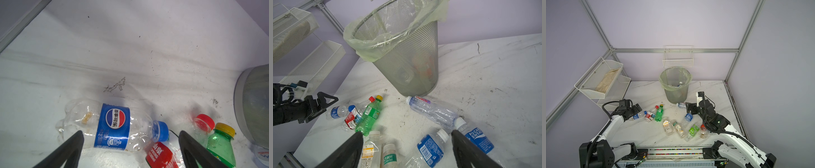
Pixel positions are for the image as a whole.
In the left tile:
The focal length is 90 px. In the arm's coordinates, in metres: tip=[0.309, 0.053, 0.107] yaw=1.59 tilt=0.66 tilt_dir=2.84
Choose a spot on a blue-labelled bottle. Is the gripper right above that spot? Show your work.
Blue-labelled bottle: pixel (113, 124)
Spot straight below the gripper: (125, 126)
Gap right in the image ~ -0.015 m
Gap up in the image ~ 0.003 m
Image right, in the arm's axes = (cos(yaw), sin(yaw)) = (cos(1.59), sin(1.59)) = (-0.019, 1.000)
Image up, in the arm's axes = (-sin(yaw), cos(yaw)) = (-1.000, -0.019)
Move = gap right * image right + gap up * image up = -0.015 * (-0.019, 1.000) + 0.003 * (-1.000, -0.019) = (-0.003, -0.015) m
Goal = tip + move = (0.309, 0.053) + (-0.003, -0.015) = (0.306, 0.038) m
Length of the move = sqrt((-0.003)**2 + (-0.015)**2) = 0.015 m
Lined up (within 0.02 m)? 0.015 < 0.02, so yes
